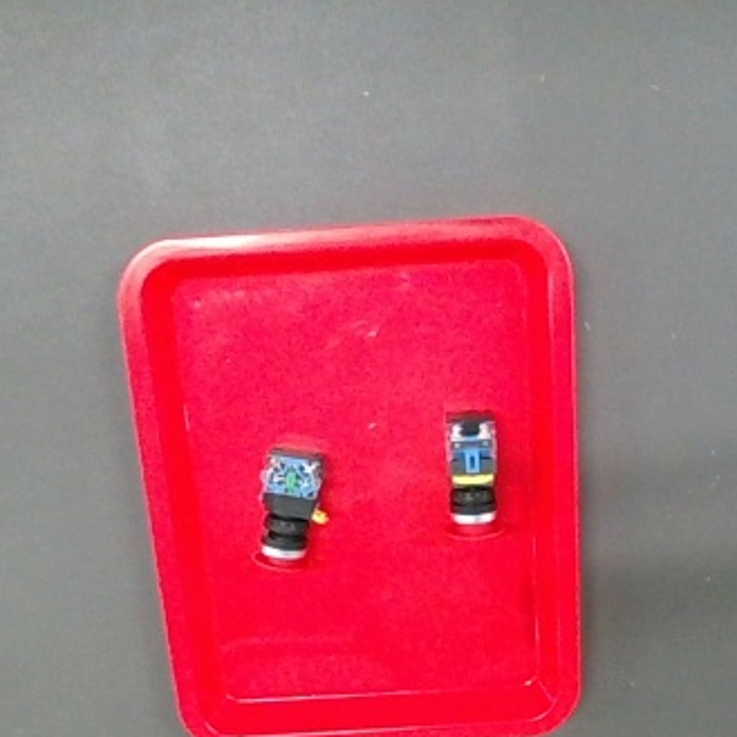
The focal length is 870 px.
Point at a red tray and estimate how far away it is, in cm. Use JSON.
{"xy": [375, 319], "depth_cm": 53.4}
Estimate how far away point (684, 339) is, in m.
0.541
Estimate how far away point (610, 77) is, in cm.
50.2
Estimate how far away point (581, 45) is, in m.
0.498
